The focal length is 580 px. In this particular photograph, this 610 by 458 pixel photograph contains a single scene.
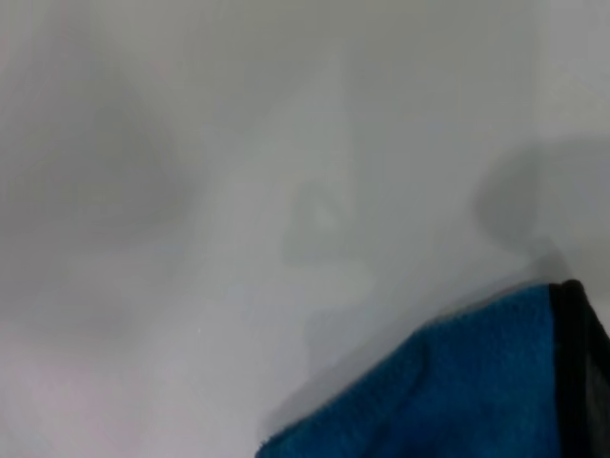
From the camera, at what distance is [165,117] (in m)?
0.173

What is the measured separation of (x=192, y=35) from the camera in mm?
172

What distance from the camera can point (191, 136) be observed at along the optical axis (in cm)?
17.3

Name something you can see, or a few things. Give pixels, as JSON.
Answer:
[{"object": "blue rag", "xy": [457, 390]}]

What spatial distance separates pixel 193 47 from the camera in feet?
0.565

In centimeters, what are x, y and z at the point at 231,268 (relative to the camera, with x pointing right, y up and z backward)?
(-2.4, -1.2, -17.4)

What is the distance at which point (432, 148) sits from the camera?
17.3 cm

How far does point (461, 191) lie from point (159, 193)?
0.297 feet

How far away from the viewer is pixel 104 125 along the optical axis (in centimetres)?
17.3

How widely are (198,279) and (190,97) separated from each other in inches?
2.13

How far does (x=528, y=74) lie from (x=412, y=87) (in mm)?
34

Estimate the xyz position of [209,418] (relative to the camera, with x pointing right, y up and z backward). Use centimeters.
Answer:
(-3.1, -5.7, -17.5)

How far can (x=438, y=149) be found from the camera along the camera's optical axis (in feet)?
0.568

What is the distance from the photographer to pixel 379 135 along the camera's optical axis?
17.3 cm

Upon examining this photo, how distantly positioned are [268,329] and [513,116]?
0.318 feet
